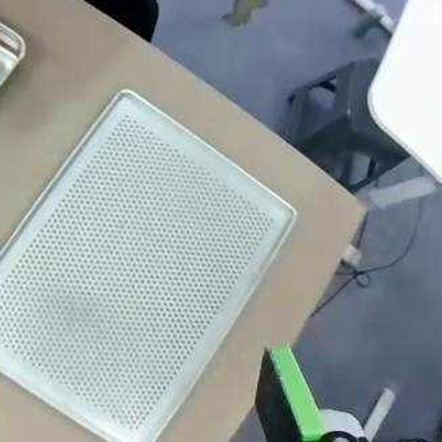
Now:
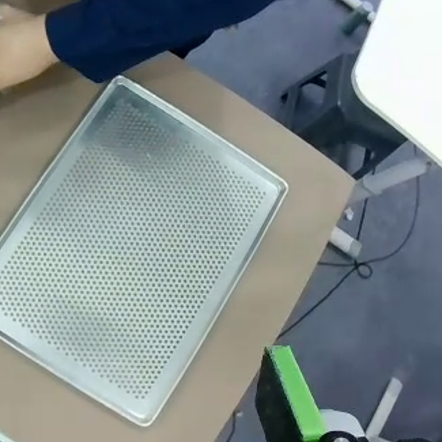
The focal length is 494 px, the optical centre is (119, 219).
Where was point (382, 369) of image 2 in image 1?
[377, 379]
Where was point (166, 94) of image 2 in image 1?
[173, 111]
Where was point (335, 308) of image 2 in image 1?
[332, 316]
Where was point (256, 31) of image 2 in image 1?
[264, 30]
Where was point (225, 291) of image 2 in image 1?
[226, 322]
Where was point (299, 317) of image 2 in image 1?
hidden
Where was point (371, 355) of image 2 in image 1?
[366, 365]
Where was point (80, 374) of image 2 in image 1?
[74, 403]
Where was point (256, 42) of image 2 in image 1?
[264, 42]
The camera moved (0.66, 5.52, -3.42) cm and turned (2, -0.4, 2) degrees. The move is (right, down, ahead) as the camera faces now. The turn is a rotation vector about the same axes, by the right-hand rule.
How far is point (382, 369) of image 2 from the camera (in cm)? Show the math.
In image 1: (377, 379)
Lens distortion: too large to triangulate
Depth by eye ≈ 155.8 cm
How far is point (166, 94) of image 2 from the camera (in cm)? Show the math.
In image 1: (173, 111)
Lens distortion: small
Corrected for the turn = (173, 111) rotated by (-2, 0.4, -2) degrees = (173, 127)
Shift in y = 127 - 94 = 33 px
Pixels from centre = 127 - 219 = -92 px
Depth = (focal length · move down - pixels from centre · move ahead) / shift = (494 · 5.52 - (-92) · (-3.42)) / 33 = (2726.88 - 314.64) / 33 = 2412.24 / 33 = 73.1 cm
